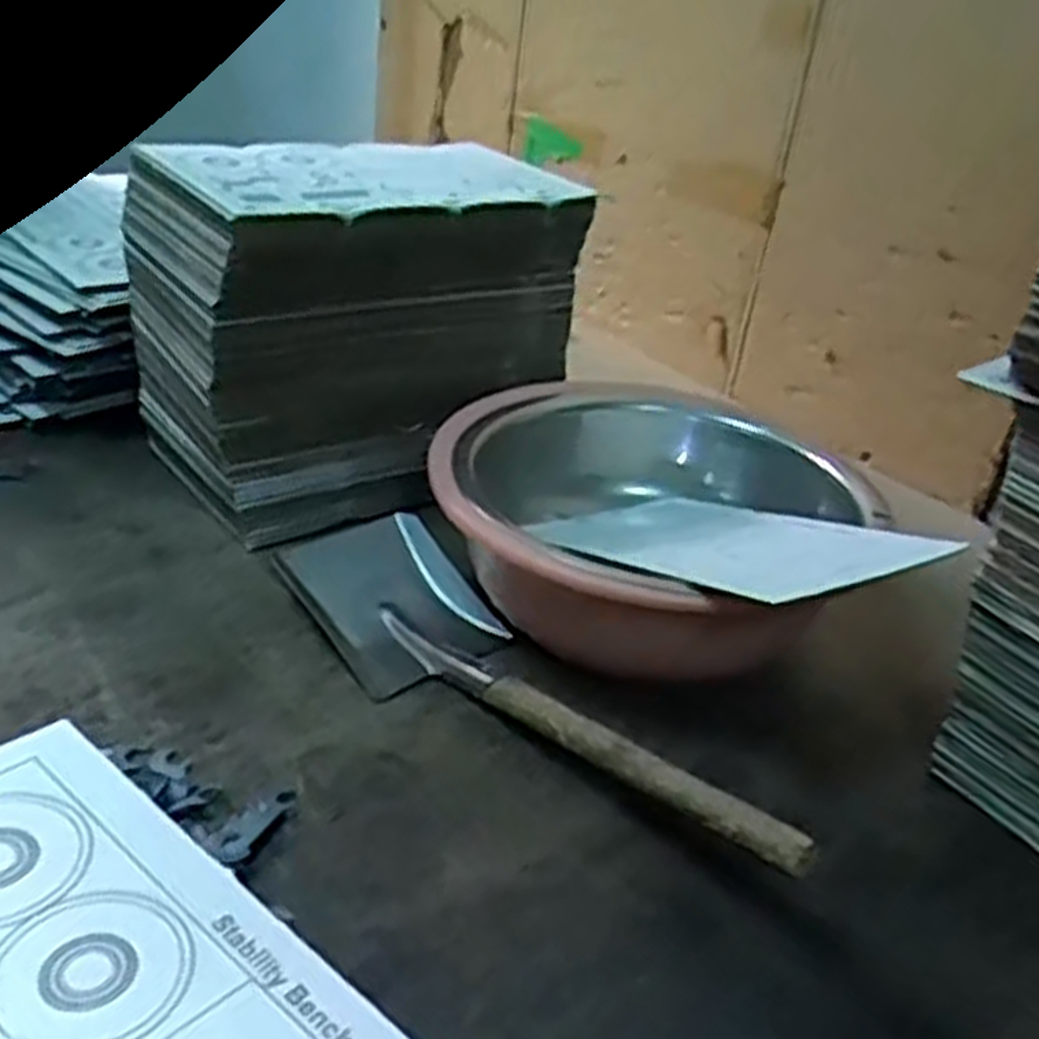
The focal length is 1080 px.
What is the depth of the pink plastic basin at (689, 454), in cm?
91.8
